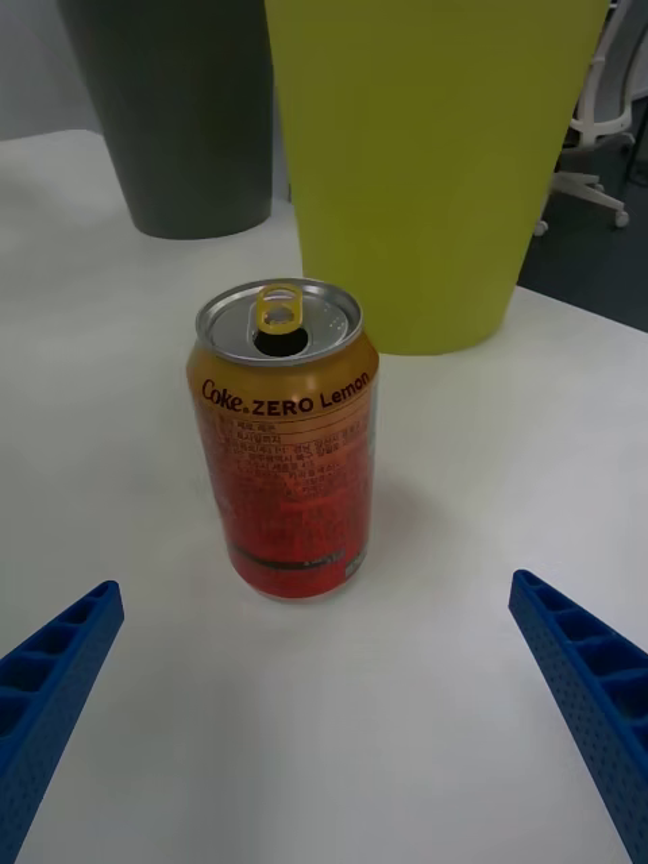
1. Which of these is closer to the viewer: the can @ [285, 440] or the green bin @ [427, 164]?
the can
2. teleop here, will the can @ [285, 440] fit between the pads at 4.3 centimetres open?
nope
